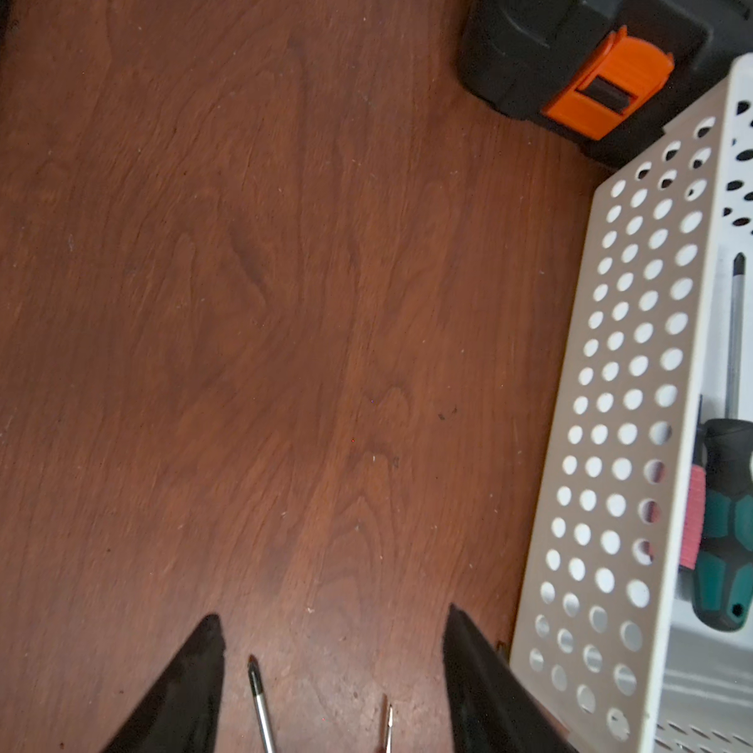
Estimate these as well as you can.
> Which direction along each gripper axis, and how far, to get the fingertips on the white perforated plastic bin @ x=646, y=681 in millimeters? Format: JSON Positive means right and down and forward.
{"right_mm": 109, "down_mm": 65, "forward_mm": 26}
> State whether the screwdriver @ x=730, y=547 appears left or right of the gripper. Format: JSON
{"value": "right"}
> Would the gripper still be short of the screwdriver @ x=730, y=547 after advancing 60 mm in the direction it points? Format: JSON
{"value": true}
